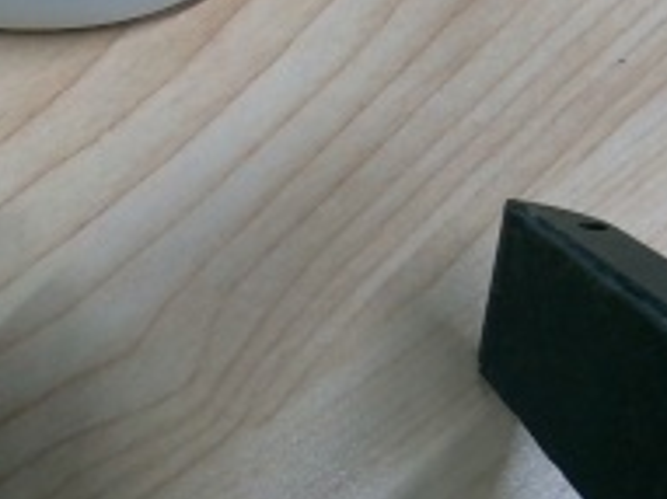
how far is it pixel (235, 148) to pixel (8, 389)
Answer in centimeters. roughly 5.1 cm
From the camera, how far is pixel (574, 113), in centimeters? I'd estimate 13.4 cm.
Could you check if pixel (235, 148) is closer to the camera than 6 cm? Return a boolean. false
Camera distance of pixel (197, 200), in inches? 4.5 in.
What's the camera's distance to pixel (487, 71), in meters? Estimated at 0.135 m.
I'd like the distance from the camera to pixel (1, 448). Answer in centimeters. It's 9.2 cm away.
